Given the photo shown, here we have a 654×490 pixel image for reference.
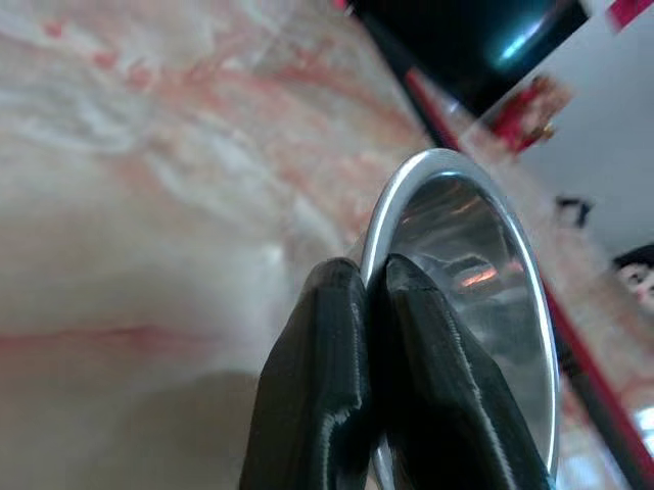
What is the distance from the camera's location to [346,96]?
1.554ft

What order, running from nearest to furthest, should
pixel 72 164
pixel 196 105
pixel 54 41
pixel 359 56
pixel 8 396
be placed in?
pixel 8 396 < pixel 72 164 < pixel 54 41 < pixel 196 105 < pixel 359 56

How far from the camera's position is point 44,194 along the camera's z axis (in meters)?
0.147

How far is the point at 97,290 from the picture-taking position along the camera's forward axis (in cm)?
13.8

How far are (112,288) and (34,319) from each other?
26 millimetres

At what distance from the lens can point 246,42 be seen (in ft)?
1.203

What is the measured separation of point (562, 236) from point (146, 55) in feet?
3.029

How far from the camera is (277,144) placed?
11.29 inches

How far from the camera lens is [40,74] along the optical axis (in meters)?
0.182

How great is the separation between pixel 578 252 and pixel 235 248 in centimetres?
95.0

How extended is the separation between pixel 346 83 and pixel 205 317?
0.424 m

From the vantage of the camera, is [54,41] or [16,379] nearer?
[16,379]

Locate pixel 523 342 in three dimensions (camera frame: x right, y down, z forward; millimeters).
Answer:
(78, 40, 167)

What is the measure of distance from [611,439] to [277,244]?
0.375 metres

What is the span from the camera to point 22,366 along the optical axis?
0.365 feet

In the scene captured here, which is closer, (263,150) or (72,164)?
(72,164)

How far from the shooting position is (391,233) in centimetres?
10.0

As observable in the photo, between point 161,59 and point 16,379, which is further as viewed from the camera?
point 161,59

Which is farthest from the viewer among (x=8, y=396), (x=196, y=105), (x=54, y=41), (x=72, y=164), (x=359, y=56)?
(x=359, y=56)

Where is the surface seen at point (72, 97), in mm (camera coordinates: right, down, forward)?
(-117, -67, 186)

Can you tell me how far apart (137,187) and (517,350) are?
17.4cm

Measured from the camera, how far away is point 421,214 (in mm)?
146

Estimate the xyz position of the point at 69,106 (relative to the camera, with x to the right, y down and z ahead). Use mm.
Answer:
(-116, -61, 181)
